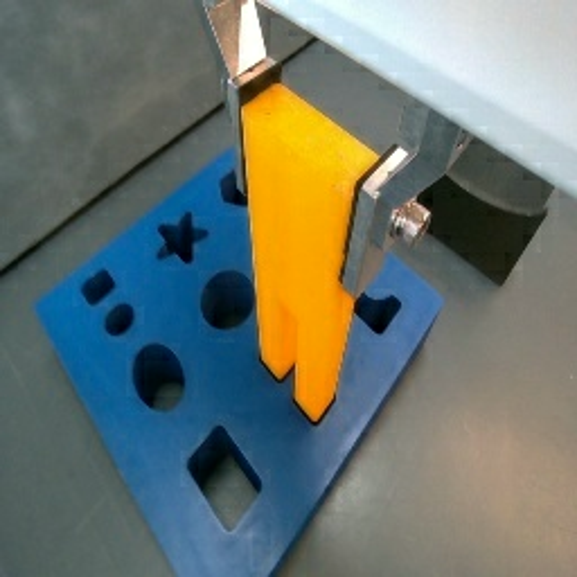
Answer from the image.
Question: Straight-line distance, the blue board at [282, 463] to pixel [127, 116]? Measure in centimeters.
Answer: 34.7cm

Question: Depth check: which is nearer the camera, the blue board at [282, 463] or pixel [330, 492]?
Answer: the blue board at [282, 463]

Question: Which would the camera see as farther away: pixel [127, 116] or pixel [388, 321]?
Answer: pixel [127, 116]

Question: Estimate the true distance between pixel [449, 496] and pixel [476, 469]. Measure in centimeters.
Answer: 2.8cm

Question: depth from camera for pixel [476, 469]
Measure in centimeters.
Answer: 26.4cm

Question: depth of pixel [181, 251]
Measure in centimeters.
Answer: 32.6cm

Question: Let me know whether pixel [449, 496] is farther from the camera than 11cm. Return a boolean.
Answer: true

